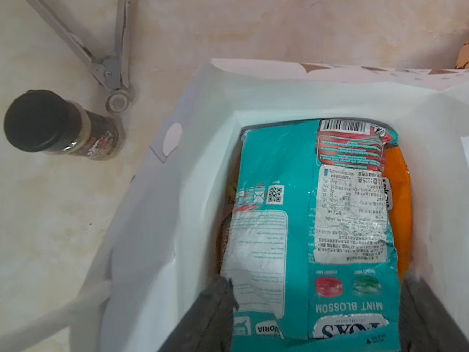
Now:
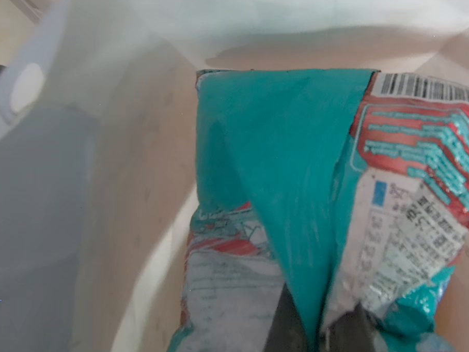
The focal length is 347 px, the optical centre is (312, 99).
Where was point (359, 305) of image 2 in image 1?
moved
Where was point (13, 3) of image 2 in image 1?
[49, 25]
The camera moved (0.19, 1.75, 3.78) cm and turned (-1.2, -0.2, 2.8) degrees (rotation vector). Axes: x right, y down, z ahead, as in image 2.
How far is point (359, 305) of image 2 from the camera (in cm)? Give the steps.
In image 1: it moved, so can't triangulate
Depth by eye ≈ 7.8 cm
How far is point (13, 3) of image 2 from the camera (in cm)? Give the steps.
In image 1: (49, 25)
Lens distortion: small, but non-square pixels can throw off triangulation
Depth by eye ≈ 31.8 cm
